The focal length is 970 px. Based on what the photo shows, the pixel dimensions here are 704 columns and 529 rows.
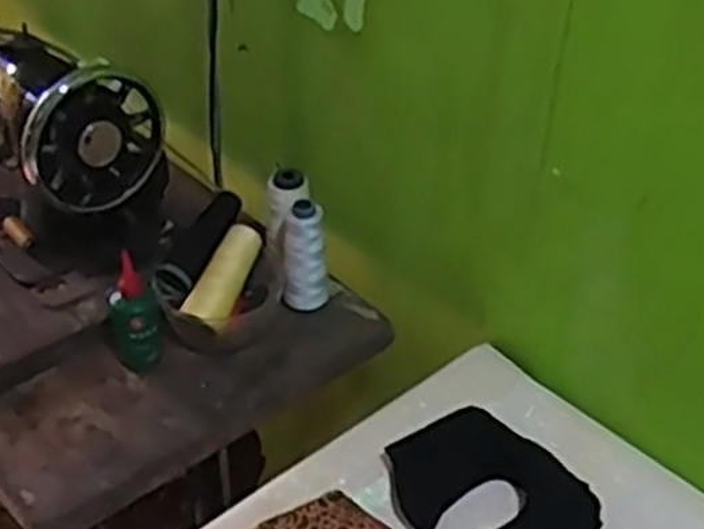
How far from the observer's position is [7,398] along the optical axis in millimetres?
860

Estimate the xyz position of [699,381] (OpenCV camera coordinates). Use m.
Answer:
(0.271, 0.091, 0.759)

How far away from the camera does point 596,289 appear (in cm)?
80.4

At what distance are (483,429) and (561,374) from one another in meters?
0.118

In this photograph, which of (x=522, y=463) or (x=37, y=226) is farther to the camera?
(x=37, y=226)

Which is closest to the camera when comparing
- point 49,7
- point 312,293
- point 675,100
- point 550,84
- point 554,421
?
point 675,100

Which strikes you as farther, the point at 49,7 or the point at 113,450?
the point at 49,7

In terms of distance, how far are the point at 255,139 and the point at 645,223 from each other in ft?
1.585

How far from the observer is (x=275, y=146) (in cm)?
105.3

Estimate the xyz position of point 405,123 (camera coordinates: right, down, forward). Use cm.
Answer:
(4.8, -12.7, 88.8)

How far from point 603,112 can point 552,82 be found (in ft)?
0.163

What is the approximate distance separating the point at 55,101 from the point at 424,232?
352 mm

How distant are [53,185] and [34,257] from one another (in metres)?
0.158

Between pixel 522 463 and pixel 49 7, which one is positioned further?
pixel 49 7

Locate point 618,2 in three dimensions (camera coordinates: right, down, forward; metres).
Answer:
(0.183, -0.180, 0.682)

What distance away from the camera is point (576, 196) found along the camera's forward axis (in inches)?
30.54

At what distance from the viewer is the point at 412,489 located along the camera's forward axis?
2.517 feet

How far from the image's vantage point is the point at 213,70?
3.492 feet

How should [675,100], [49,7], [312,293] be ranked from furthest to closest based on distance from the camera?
[49,7]
[312,293]
[675,100]

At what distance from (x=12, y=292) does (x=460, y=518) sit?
0.499 meters

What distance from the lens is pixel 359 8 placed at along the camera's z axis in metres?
0.896

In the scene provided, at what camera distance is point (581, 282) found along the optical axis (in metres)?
0.814

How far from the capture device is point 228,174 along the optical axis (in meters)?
1.117
